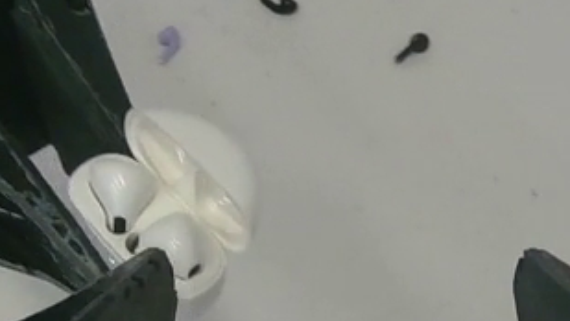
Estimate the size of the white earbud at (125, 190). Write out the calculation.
Real size ≈ 1.7 cm
Endpoints: (110, 157), (137, 216)
Size in pixels = √((137 - 110)² + (216 - 157)²) = 65 px
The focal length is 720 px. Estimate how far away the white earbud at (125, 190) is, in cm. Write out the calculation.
Distance = focal length × real size / size in pixels = 720 × 1.7 / 65 = 18.8 cm
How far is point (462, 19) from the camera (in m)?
0.580
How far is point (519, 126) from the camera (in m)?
0.522
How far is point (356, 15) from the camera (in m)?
0.578
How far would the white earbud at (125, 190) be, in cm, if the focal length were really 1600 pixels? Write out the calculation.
Distance = focal length × real size / size in pixels = 1600 × 1.7 / 65 = 41.8 cm
